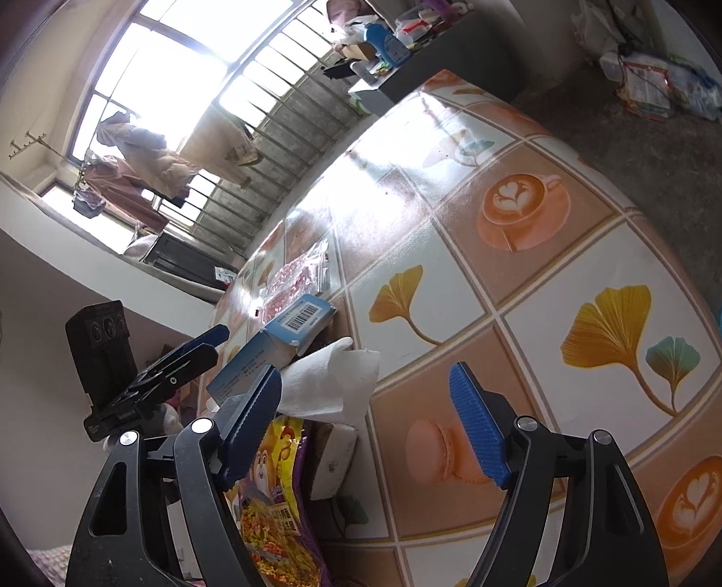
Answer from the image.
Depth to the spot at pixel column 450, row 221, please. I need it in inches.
It's 7.2 in away.

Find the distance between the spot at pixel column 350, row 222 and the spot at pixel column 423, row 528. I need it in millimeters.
roughly 269 mm

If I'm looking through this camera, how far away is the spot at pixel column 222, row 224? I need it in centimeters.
It's roughly 228.2 cm from the lens.

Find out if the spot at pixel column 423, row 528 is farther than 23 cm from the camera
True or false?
False.

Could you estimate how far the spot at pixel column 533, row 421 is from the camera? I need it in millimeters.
About 67 mm from the camera.

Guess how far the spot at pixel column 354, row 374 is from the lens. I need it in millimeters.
Approximately 134 mm.

